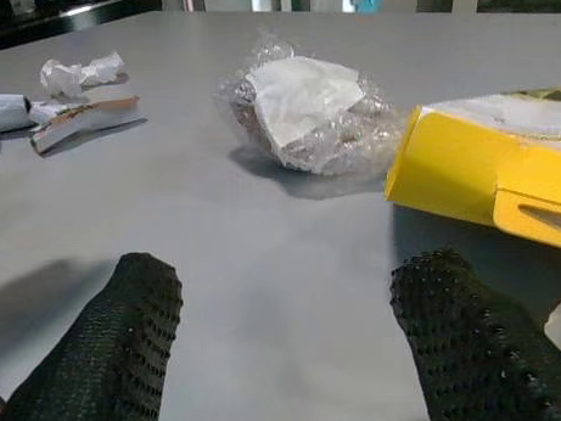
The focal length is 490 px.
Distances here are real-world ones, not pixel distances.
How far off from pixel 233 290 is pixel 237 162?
134 millimetres

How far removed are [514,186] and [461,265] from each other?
76mm

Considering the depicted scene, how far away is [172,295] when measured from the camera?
9.8 cm

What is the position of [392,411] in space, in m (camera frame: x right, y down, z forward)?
(0.035, 0.063, 0.152)

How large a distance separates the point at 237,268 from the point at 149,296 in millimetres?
141

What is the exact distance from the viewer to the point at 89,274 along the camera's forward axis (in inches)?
9.05

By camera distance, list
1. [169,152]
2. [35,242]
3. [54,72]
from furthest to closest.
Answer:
[54,72] → [169,152] → [35,242]

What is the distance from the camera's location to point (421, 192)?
0.551 ft

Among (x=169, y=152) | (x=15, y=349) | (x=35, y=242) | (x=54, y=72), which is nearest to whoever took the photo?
(x=15, y=349)

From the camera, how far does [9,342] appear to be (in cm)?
19.3

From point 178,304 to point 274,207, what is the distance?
0.170 meters

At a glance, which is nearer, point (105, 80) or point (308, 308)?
point (308, 308)

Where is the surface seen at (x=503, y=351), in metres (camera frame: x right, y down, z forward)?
(0.030, 0.019, 0.068)

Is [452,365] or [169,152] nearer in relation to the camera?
[452,365]

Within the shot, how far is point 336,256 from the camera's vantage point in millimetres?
226

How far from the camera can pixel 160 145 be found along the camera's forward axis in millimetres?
365

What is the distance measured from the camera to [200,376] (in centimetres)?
16.9

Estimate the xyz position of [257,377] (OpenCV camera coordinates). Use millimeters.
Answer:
(-8, 58, 167)

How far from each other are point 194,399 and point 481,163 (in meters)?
0.121

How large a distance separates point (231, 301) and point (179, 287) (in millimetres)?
101

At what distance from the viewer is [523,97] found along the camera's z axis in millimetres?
218

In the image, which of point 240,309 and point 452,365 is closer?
point 452,365

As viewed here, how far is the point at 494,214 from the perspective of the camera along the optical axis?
149mm
